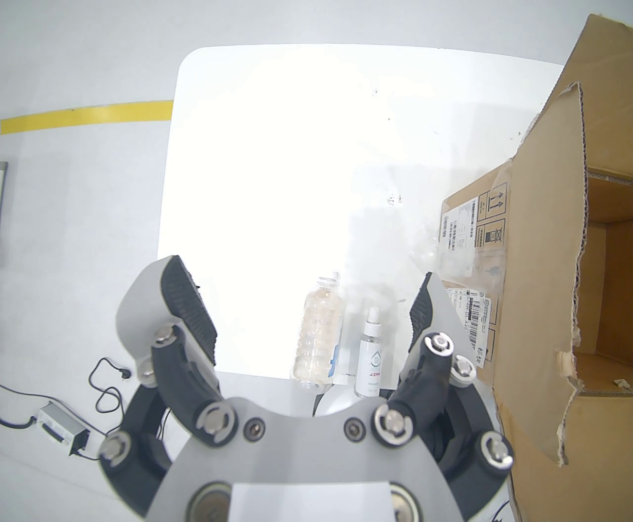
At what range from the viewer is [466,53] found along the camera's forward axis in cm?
38.2

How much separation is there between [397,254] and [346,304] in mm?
118

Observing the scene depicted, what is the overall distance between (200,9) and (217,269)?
4.912 feet

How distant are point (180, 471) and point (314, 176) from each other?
40.4cm

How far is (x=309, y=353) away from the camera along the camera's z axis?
358mm

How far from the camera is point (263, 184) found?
0.409 m

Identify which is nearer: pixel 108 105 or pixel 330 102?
pixel 330 102

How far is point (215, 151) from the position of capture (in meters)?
0.416

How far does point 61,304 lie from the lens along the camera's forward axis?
1.083 metres

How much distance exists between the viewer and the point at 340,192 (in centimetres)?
39.9

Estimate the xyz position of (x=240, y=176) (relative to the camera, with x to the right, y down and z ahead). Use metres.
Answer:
(-0.118, -0.151, 0.412)

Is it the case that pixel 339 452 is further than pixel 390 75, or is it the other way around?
pixel 390 75

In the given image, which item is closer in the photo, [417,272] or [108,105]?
[417,272]

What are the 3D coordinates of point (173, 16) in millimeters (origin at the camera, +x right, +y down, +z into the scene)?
(-684, -1257, 1087)

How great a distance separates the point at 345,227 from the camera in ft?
1.306

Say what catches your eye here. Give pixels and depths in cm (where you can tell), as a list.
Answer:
- clear plastic bottle [319, 333]
- small white spray bottle [371, 358]: 35.3 cm
- open cardboard box [544, 257]

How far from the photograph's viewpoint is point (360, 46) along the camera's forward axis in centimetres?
39.8

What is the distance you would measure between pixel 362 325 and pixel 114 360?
1.242 meters
